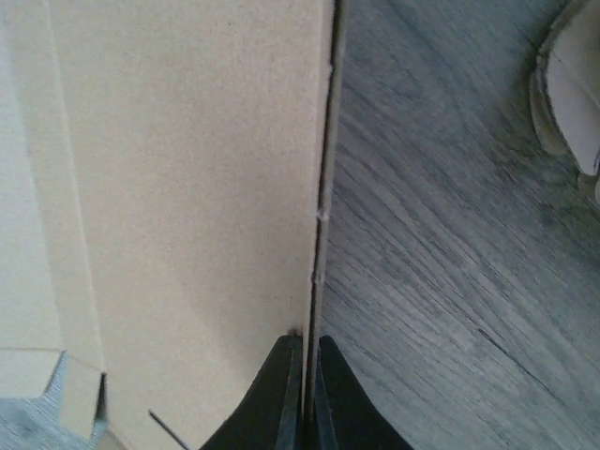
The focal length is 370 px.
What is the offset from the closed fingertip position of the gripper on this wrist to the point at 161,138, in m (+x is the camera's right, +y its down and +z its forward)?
(-0.056, -0.069, 0.049)

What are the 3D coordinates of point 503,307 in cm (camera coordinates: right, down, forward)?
(12.3, 4.9, 21.6)

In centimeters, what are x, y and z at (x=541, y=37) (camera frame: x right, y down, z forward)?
(14.0, -10.8, 20.8)

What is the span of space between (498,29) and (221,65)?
6.79 inches

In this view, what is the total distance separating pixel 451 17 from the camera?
0.670ft

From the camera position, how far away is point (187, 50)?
129 millimetres

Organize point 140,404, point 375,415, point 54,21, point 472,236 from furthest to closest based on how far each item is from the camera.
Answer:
point 472,236 > point 140,404 > point 54,21 > point 375,415

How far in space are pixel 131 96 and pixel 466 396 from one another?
0.240m

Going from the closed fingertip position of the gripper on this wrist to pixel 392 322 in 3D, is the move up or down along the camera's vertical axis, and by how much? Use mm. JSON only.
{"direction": "down", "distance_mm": 23}

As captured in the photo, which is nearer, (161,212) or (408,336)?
(161,212)

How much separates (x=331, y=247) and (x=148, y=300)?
0.099 metres

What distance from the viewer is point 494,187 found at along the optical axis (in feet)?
0.694

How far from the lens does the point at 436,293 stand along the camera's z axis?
213mm

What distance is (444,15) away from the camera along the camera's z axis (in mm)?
204

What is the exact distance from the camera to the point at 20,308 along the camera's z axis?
192 mm

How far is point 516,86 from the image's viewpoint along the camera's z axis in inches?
8.21

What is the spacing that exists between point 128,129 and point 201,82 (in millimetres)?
45

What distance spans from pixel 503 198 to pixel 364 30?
125 mm

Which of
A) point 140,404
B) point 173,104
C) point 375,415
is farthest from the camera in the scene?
point 140,404

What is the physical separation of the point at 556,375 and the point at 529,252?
7.8 cm

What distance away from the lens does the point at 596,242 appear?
217mm

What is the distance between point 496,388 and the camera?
21.9cm

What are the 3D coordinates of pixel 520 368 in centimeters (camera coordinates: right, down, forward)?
(13.5, 8.7, 21.9)

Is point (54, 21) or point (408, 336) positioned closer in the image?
point (54, 21)

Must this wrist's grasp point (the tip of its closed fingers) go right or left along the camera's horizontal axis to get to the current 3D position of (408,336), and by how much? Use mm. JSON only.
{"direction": "right", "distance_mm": 63}

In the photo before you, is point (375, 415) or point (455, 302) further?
point (455, 302)

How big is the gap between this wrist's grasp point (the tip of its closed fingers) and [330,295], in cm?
11.6
